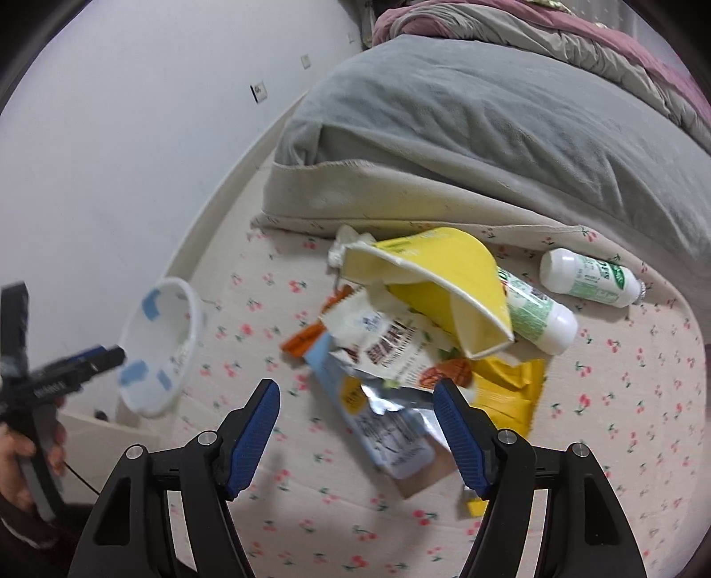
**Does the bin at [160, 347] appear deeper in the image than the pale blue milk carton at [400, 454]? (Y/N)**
Y.

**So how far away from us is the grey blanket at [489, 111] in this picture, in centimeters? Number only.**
14.9

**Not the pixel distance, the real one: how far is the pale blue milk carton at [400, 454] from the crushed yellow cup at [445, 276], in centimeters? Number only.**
9.9

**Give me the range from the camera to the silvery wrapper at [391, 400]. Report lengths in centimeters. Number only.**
14.3

